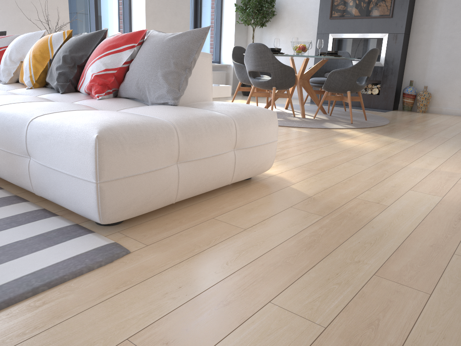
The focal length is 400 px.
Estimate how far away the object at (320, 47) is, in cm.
524.6
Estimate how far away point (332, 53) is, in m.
4.984
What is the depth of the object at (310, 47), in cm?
557.4
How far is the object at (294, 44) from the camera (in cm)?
509.1
